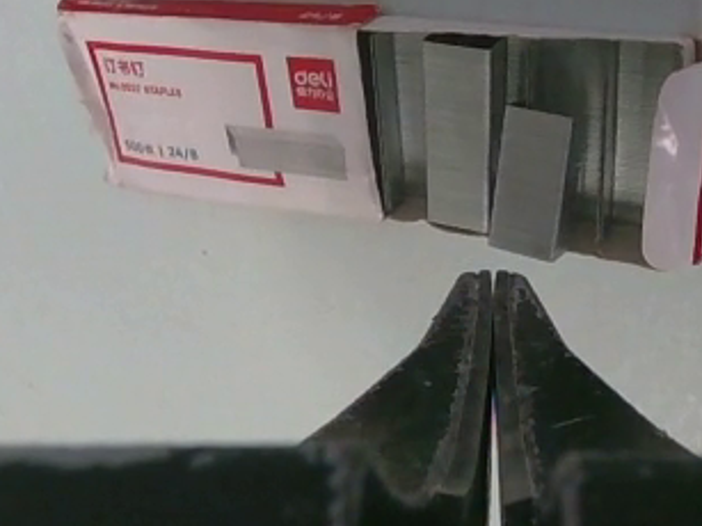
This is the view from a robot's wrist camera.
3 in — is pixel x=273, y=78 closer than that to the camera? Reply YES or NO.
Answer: NO
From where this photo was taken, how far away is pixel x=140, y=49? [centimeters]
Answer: 17.2 cm
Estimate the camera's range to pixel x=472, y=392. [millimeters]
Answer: 93 mm
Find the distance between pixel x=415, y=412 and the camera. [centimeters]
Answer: 8.9 cm
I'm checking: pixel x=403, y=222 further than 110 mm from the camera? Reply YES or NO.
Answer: YES
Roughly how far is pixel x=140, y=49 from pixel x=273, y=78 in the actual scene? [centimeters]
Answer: 2.9 cm
